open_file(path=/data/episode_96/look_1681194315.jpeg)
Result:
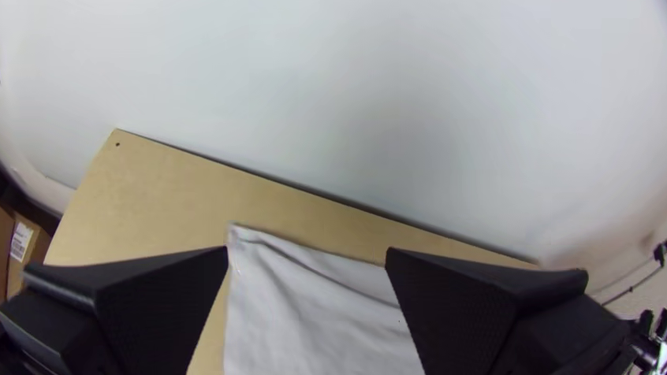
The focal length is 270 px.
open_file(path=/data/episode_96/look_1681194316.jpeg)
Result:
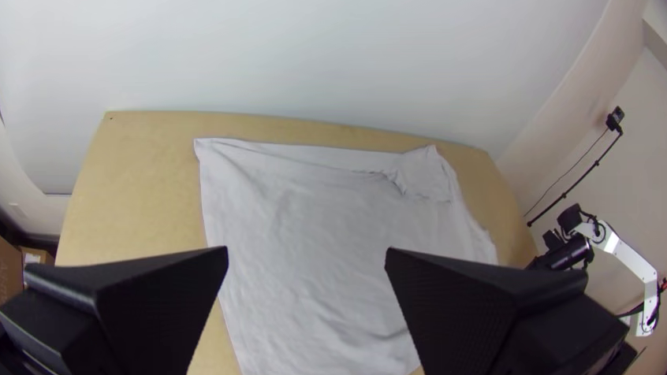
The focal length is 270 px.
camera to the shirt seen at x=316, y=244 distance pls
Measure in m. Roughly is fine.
roughly 0.45 metres
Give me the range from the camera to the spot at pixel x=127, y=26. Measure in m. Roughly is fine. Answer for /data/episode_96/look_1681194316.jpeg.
roughly 0.33 metres
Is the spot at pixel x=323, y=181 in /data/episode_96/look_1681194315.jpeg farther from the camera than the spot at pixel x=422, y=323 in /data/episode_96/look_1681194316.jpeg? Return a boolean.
true
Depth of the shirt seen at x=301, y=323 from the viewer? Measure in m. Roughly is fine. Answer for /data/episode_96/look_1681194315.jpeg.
roughly 0.32 metres
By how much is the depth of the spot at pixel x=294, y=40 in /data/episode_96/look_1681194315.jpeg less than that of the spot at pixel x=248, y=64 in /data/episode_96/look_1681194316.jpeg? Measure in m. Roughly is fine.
0.26 metres
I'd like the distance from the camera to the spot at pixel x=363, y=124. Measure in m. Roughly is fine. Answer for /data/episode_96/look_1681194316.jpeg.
roughly 0.74 metres
